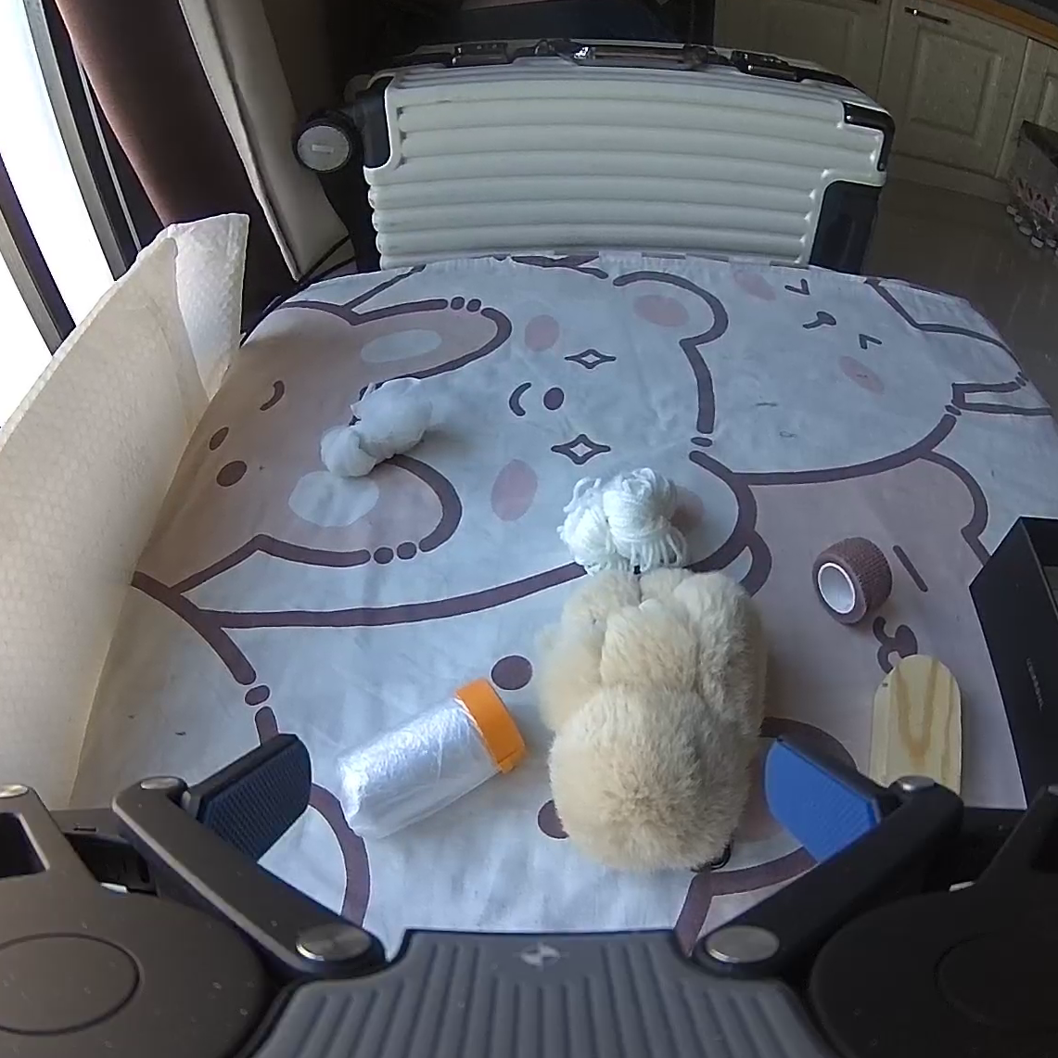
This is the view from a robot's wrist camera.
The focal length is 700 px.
From this photo, how wide is the beige plush toy at (656, 663)?
Options: 0.046 m | 0.022 m | 0.196 m | 0.095 m
Answer:
0.095 m
Work out how far the orange cap at (495, 725) is from the white ribbed suitcase at (547, 144).
Options: 0.809 m | 0.484 m | 0.173 m | 0.289 m
Answer:
0.484 m
